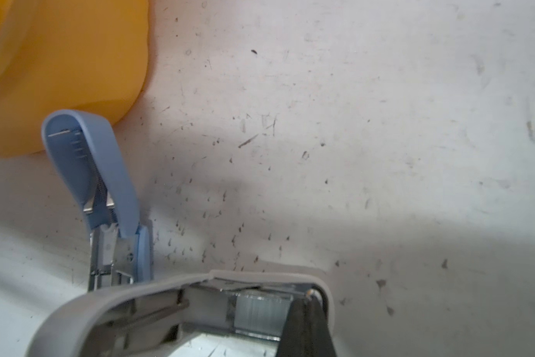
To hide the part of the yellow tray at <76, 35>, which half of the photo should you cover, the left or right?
left
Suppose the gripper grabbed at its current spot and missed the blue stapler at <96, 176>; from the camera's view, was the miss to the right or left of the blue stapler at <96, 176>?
right
